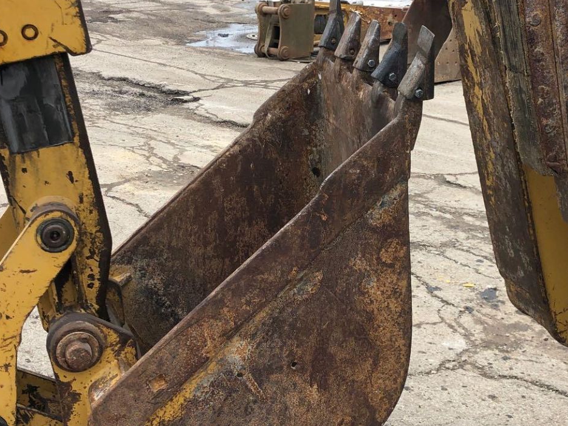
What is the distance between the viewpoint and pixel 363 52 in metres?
2.31

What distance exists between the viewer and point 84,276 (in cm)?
189

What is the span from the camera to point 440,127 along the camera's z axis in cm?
670

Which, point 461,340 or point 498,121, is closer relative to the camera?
point 498,121

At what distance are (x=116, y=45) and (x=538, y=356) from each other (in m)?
7.36

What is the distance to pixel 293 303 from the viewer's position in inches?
74.0

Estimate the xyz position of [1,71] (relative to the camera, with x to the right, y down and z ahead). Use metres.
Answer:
(-0.50, -0.25, 1.71)

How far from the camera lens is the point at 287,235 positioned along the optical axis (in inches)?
72.2

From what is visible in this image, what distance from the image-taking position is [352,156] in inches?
73.7

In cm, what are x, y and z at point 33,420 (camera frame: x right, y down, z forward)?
(-51, 42, 197)

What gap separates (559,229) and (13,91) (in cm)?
114

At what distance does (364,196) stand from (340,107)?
27.9 inches

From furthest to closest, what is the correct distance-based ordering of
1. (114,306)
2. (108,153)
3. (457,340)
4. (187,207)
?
1. (108,153)
2. (457,340)
3. (187,207)
4. (114,306)

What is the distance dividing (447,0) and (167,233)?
0.99m

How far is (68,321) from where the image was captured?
1875 millimetres

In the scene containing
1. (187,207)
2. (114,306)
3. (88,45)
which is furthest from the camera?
(187,207)

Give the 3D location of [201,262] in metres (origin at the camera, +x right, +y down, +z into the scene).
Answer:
(-0.23, 0.14, 2.66)

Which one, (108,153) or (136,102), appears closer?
(108,153)

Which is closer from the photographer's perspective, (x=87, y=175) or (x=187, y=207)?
(x=87, y=175)

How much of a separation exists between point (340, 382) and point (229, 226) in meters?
0.85

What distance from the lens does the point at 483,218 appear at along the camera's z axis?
16.2 ft

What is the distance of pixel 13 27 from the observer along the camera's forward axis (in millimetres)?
1636

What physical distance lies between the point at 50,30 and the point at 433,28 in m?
1.12
